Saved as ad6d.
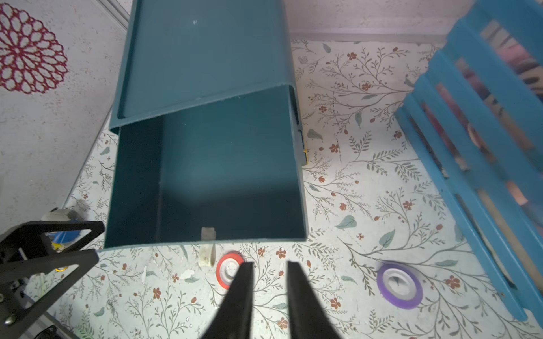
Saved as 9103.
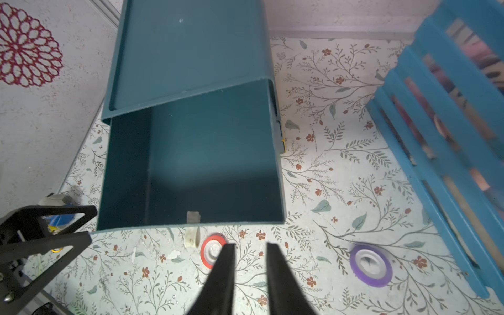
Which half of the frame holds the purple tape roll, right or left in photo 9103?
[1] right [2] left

[1]

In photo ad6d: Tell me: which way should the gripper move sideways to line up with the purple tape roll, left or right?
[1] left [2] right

[2]

